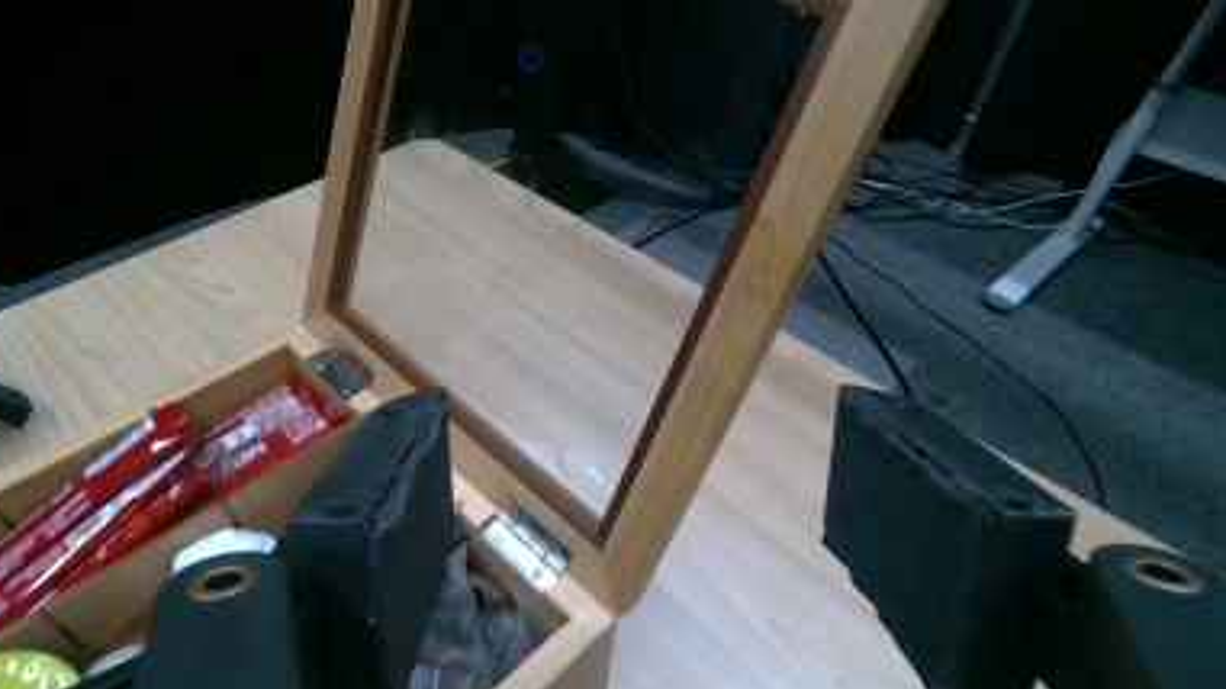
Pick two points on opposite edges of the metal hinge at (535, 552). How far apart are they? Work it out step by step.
Real span ≈ 3.6 cm
Edges: (494, 516), (559, 574)
Span in the image = √((559 − 494)² + (574 − 516)²) = 87 px
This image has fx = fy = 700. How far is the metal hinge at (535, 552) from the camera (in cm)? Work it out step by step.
Depth = focal length × real span / span in the image = 700 × 3.6 / 87 = 29.0 cm
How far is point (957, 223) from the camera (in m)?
1.734
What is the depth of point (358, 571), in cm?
6.8
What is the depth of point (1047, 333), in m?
1.460
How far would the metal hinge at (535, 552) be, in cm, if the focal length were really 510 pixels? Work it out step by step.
Depth = focal length × real span / span in the image = 510 × 3.6 / 87 = 21.1 cm
